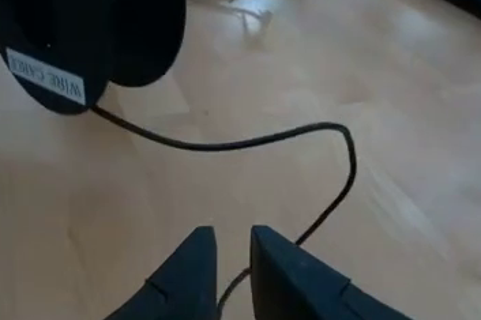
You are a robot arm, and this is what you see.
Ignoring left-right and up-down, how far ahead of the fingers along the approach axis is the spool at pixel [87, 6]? 3.3 centimeters
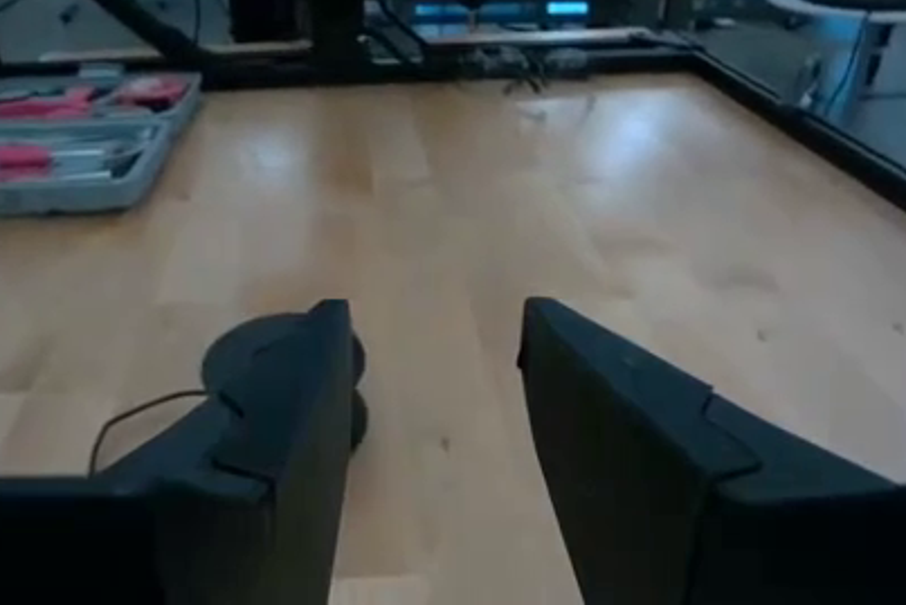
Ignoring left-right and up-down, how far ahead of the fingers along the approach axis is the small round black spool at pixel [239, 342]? 17.8 centimeters
